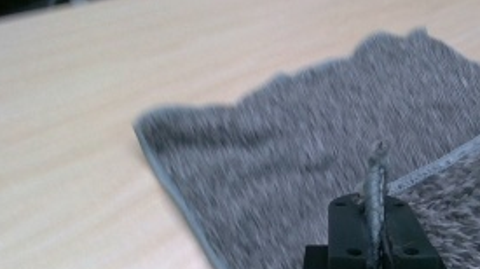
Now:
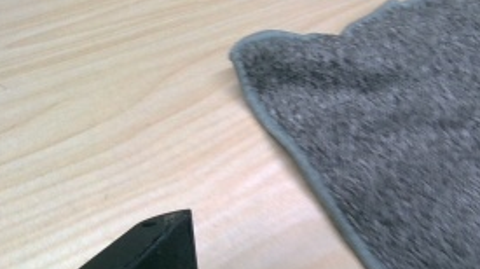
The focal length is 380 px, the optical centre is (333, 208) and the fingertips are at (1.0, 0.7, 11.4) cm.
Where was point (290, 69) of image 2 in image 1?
[184, 135]
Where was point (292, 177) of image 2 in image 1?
[178, 222]
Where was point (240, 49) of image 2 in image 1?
[140, 123]
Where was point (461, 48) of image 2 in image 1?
[336, 106]
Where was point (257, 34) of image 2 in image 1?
[154, 109]
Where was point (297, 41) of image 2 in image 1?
[191, 111]
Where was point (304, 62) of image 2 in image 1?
[195, 128]
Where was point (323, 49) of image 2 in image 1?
[212, 117]
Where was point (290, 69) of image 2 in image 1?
[184, 135]
